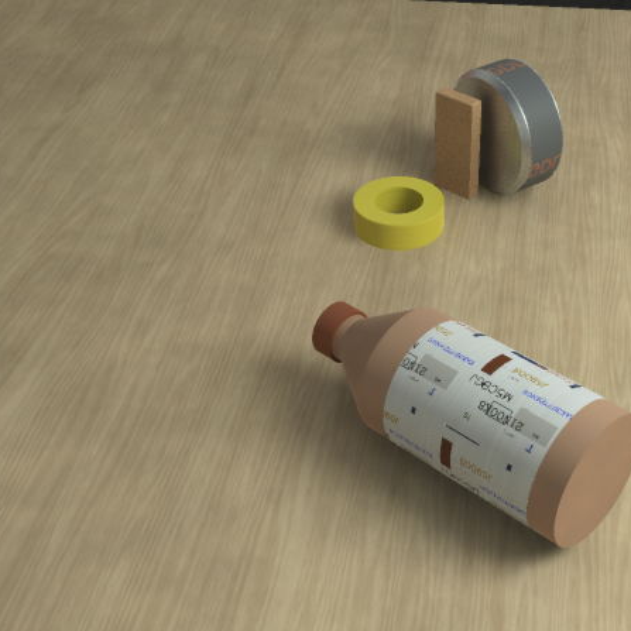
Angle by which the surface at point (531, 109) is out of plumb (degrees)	42
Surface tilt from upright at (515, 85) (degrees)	68
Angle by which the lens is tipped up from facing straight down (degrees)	52
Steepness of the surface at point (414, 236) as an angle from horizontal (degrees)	90
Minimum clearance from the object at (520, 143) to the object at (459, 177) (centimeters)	0.5
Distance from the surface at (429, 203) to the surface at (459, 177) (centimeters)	4.4
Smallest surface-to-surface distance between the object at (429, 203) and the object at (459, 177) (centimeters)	2.3
